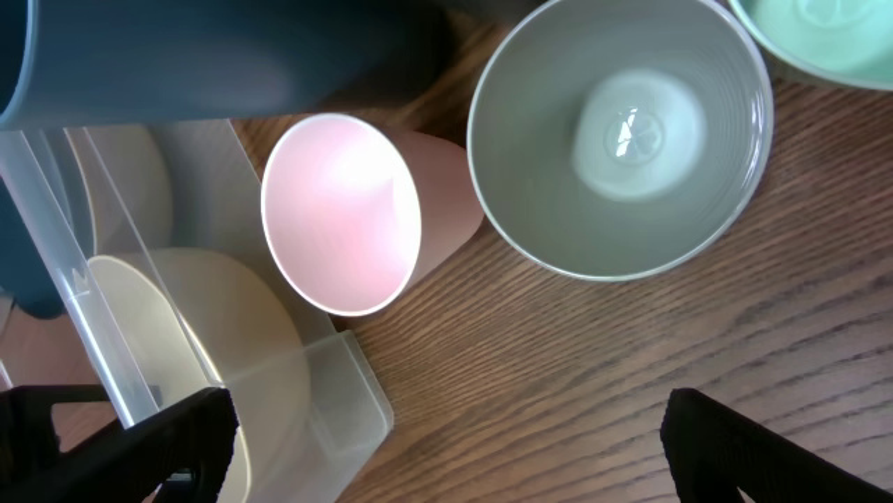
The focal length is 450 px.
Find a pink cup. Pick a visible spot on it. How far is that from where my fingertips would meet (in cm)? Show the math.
Where the fingertips would meet: pixel (441, 416), depth ≈ 9.5 cm
Pink cup: pixel (370, 207), depth ≈ 21.8 cm
Ahead = object depth - fingertip depth = 21.8 - 9.5 = 12.3 cm
Right of the fingertips ≈ -3.4 cm
Down from the fingertips ≈ -5.5 cm
Total distance = √(ahead² + right² + down²) = √(12.3² + (-3.4)² + (-5.5)²) = 13.9 cm
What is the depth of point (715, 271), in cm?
18.5
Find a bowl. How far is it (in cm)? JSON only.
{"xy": [621, 118], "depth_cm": 18.8}
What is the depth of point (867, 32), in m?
0.147
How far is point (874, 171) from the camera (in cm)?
15.5
